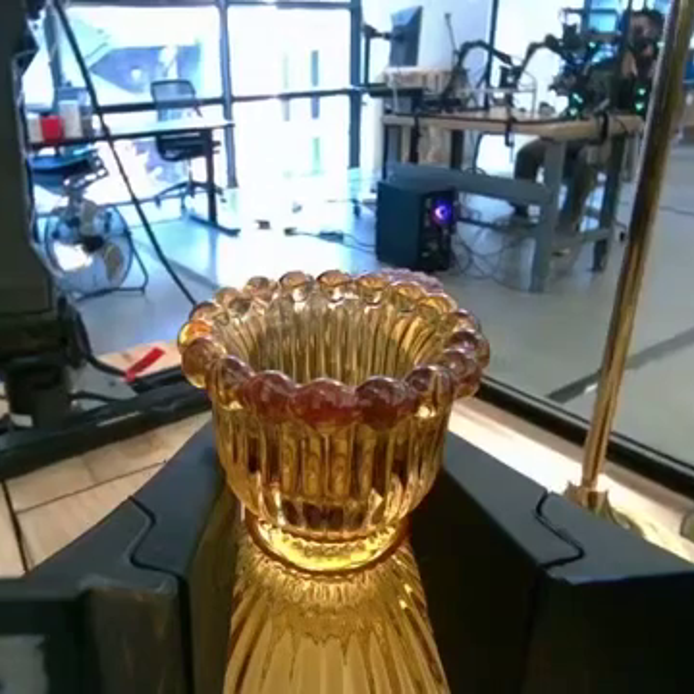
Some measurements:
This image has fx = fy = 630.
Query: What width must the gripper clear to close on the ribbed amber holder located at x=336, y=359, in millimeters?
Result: Approx. 37 millimeters
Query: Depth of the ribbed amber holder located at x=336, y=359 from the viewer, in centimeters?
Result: Approx. 9.6 centimeters
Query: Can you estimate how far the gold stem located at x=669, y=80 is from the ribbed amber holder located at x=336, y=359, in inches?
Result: Approx. 5.0 inches
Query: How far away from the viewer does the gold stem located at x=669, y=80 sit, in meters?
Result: Approx. 0.155 meters
